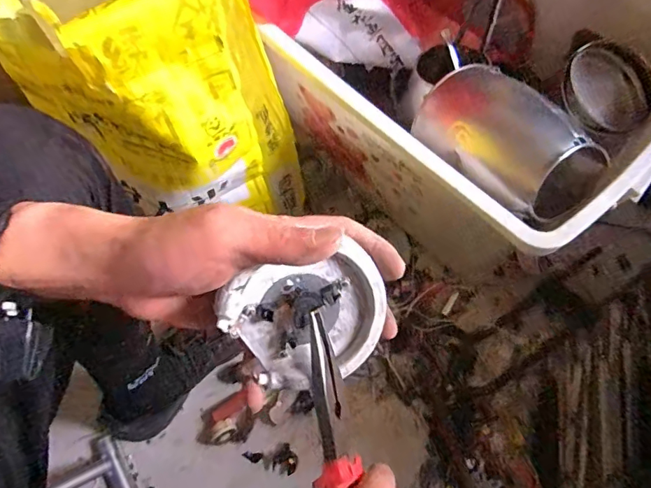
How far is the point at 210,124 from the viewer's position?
1.320 feet

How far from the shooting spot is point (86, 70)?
31.4 cm

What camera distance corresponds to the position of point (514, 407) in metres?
0.677

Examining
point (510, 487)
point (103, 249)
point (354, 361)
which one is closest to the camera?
point (103, 249)

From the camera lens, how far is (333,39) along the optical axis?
1.967ft

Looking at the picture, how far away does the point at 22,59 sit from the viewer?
0.333 meters

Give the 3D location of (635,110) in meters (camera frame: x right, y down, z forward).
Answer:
(0.377, -0.163, 0.541)

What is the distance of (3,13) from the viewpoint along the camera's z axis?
0.322 m

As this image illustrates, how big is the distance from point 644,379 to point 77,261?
30.20 inches

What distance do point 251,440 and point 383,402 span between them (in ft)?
0.662

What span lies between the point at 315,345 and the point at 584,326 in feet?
2.015

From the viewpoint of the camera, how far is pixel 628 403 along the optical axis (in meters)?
0.662

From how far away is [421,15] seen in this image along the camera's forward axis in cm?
66.8

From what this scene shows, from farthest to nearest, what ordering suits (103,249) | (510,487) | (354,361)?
(510,487), (354,361), (103,249)

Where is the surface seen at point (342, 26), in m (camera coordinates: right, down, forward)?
(0.023, -0.275, 0.587)

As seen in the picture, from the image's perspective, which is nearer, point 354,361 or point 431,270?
point 354,361

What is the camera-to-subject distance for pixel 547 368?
2.267 feet

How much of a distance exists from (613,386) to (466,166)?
453 mm

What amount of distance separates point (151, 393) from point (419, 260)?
0.430 meters

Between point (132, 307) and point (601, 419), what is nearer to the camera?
point (132, 307)

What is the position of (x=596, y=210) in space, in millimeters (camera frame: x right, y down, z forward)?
(270, -33, 444)

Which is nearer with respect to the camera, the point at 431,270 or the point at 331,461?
the point at 331,461

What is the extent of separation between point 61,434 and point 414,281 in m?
0.565
